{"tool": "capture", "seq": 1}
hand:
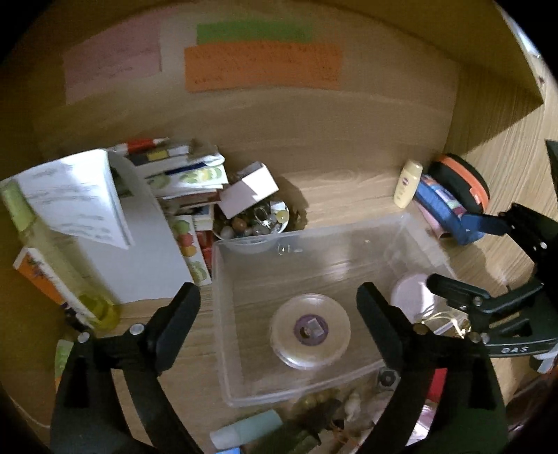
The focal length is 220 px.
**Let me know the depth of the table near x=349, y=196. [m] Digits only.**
0.393

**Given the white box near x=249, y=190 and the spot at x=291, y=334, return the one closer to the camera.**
spot at x=291, y=334

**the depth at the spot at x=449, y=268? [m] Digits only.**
0.188

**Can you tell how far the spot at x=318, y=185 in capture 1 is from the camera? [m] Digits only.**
0.360

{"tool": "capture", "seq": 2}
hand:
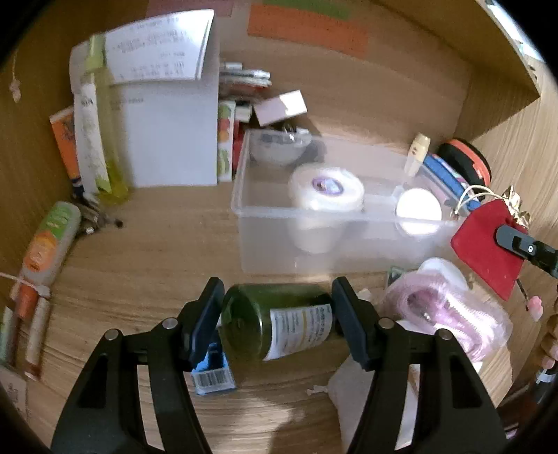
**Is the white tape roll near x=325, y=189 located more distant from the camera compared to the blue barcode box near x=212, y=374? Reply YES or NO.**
YES

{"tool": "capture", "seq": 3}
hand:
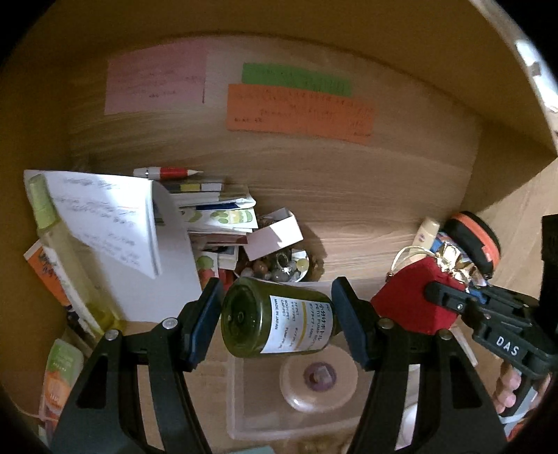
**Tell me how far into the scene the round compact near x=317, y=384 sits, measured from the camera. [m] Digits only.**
0.141

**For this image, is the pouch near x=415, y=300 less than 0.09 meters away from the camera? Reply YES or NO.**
NO

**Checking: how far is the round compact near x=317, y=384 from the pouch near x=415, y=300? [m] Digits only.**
0.108

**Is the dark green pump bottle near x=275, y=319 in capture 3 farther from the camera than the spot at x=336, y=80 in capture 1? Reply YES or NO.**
NO

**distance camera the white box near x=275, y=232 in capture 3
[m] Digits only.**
0.255

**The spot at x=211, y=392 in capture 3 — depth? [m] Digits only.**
0.171

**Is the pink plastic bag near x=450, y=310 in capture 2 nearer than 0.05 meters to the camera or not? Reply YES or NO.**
NO

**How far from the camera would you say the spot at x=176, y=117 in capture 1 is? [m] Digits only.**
0.223

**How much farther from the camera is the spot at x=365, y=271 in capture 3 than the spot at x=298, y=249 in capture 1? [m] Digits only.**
0.111

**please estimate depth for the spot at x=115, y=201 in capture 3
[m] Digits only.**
0.103

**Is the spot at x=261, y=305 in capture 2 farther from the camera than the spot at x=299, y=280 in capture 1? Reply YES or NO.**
NO

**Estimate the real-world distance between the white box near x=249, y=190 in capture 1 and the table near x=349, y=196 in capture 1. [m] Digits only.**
0.224

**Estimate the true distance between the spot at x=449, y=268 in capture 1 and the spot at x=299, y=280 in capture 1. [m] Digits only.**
0.192

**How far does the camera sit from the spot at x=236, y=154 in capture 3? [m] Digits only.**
0.267

